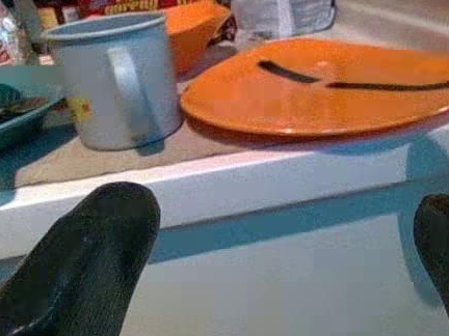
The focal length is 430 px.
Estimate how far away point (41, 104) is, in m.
0.342
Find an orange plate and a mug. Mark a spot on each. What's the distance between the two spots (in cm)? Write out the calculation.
Orange plate: at (237, 95), depth ≈ 33.6 cm
Mug: at (114, 57), depth ≈ 25.0 cm
Difference across the image ≈ 7.0 cm
Depth difference = 33.6 − 25.0 = 8.6 cm
Straight-line distance = √(difference across the image² + depth difference²) = √(7.0² + 8.6²) = 11.1 cm
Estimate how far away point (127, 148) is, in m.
0.287
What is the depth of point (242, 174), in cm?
25.7
